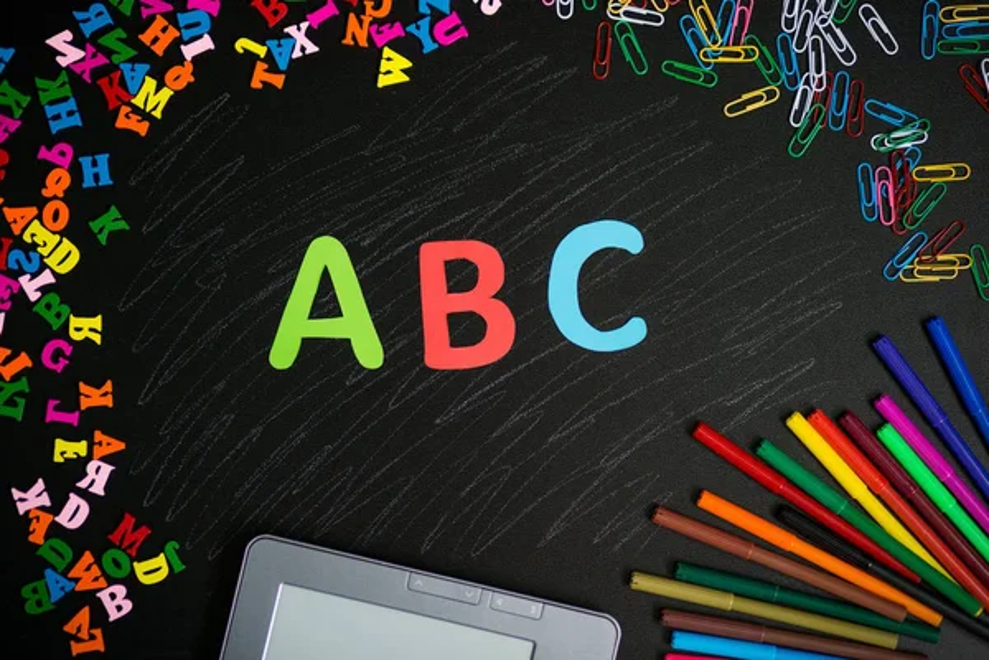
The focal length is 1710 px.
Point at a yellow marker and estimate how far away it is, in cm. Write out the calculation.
Pixel: (857, 487)
Opposite edges: (790, 416), (953, 581)
Span in the image = sqrt((953 - 790)^2 + (581 - 416)^2) = 232 px
Physical span ≈ 11.5 cm
Depth = focal length * physical span / span in the image = 1710 * 11.5 / 232 = 84.8 cm
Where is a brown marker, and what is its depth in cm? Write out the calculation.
Pixel: (775, 563)
Opposite edges: (653, 513), (904, 616)
Span in the image = sqrt((904 - 653)^2 + (616 - 513)^2) = 271 px
Physical span ≈ 13.4 cm
Depth = focal length * physical span / span in the image = 1710 * 13.4 / 271 = 84.6 cm
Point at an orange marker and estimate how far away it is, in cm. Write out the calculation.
Pixel: (811, 555)
Opposite edges: (699, 497), (940, 621)
Span in the image = sqrt((940 - 699)^2 + (621 - 497)^2) = 271 px
Physical span ≈ 13.4 cm
Depth = focal length * physical span / span in the image = 1710 * 13.4 / 271 = 84.6 cm
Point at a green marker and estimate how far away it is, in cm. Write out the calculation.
Pixel: (801, 601)
Opposite edges: (676, 568), (940, 637)
Span in the image = sqrt((940 - 676)^2 + (637 - 568)^2) = 273 px
Physical span ≈ 13.5 cm
Depth = focal length * physical span / span in the image = 1710 * 13.5 / 273 = 84.6 cm
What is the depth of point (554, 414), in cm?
85.4
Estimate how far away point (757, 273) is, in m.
0.857
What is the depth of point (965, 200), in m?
0.864
